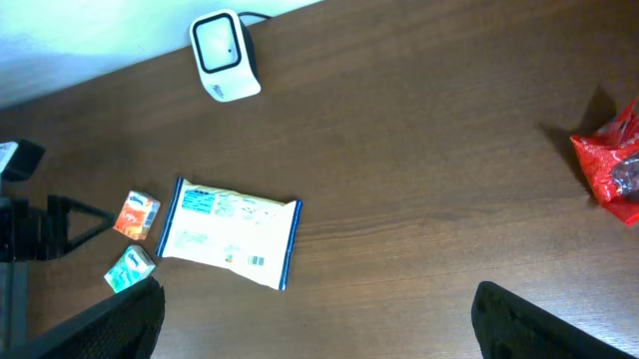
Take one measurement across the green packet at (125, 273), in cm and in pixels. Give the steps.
Physical size ≈ 8.1 cm
Edge pixels: (111, 288), (146, 253)
Size in pixels = √((146 - 111)² + (288 - 253)²) = 49 px
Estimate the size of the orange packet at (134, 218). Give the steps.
Physical size ≈ 7.8 cm
Edge pixels: (127, 235), (146, 194)
Size in pixels = √((146 - 127)² + (235 - 194)²) = 45 px
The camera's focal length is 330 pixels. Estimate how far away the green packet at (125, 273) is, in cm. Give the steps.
Depth = focal length × physical size / size in pixels = 330 × 8.1 / 49 = 54.6 cm
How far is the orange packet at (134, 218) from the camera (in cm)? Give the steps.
Depth = focal length × physical size / size in pixels = 330 × 7.8 / 45 = 57.2 cm
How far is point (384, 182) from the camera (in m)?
0.50
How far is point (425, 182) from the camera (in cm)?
48.2
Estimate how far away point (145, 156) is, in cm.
61.4
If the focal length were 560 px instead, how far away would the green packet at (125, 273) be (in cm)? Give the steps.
Depth = focal length × physical size / size in pixels = 560 × 8.1 / 49 = 92.6 cm
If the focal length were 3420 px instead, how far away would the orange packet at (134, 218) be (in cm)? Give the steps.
Depth = focal length × physical size / size in pixels = 3420 × 7.8 / 45 = 592.8 cm
